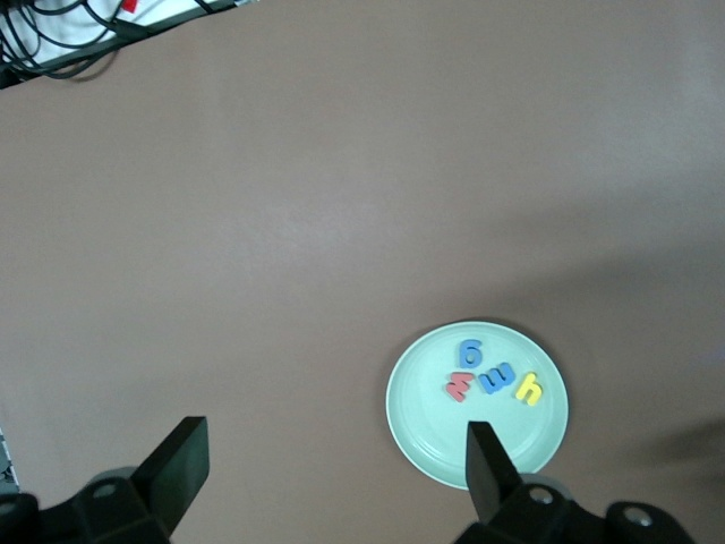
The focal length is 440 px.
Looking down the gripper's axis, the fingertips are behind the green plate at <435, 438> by 35 cm.
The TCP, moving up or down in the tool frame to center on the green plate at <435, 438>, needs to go 16 cm down.
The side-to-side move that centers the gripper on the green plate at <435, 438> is 9 cm to the right.
